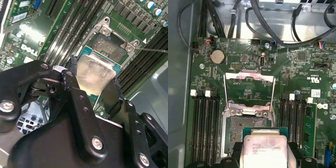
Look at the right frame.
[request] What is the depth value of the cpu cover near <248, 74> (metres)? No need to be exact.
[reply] 0.23 metres.
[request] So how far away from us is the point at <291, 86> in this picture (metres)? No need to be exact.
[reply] 0.23 metres.
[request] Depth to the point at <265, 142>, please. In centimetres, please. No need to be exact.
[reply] 15 centimetres.
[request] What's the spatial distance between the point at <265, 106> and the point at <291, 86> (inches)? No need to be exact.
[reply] 2 inches.
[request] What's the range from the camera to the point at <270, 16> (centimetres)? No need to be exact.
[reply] 25 centimetres.
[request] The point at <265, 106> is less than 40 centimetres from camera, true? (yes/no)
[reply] Yes.
